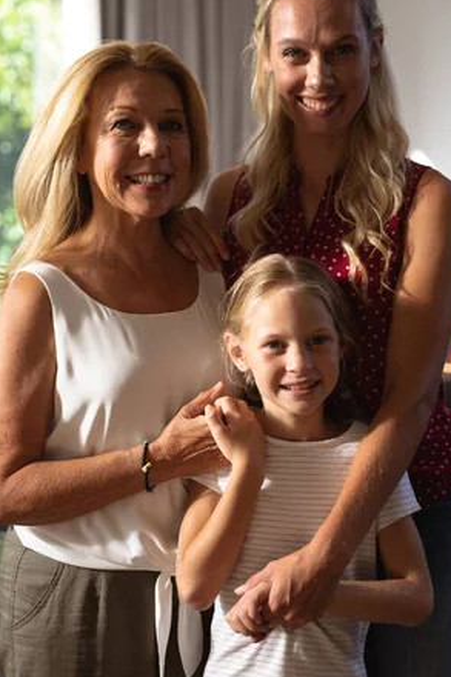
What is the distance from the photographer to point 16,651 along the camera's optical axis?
1584mm

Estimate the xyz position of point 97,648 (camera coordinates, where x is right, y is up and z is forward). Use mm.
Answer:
(-158, -384, 1549)

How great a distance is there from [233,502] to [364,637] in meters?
0.27

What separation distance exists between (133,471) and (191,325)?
22 centimetres

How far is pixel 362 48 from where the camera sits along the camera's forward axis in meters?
1.61

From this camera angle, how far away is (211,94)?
624 centimetres

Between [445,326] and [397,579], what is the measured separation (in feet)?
1.05

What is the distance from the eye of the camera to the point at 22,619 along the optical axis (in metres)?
1.57

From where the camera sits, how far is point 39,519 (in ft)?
4.98

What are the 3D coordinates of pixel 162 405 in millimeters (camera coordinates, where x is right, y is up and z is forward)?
(-79, -84, 1569)

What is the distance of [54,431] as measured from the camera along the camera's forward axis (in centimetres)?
155

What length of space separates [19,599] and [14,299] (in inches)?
14.8

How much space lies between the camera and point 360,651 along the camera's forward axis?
1570 mm

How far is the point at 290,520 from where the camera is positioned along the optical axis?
1535 mm

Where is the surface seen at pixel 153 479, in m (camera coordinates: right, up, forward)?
(-0.09, -0.17, 1.51)

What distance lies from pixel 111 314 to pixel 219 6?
4980mm

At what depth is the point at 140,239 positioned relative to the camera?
65.0 inches

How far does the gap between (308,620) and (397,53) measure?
4.94 meters
